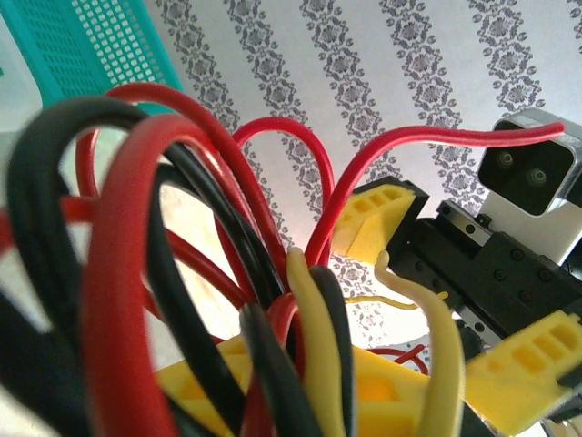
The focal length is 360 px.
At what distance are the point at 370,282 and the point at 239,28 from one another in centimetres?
59.8

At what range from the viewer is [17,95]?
0.950 ft

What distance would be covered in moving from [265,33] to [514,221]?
0.643 metres

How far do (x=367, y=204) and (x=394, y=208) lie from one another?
17mm

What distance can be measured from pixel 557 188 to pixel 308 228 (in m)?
0.632

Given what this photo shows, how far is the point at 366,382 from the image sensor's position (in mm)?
73

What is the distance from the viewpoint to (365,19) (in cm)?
65.6

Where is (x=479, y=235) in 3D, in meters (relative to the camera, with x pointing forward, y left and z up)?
(0.215, -0.118, -0.008)

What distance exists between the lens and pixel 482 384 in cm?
13.7

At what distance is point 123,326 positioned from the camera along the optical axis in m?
0.046

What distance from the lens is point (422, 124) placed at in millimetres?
683

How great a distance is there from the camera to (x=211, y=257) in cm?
67.3

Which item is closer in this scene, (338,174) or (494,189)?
(494,189)

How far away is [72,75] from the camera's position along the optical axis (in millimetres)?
488

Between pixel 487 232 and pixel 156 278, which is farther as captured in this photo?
pixel 487 232

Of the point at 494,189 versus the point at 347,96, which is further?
the point at 347,96

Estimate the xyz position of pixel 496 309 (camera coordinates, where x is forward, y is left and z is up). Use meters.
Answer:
(0.201, -0.120, -0.050)

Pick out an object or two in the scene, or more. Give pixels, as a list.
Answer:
- wires (182, 183)
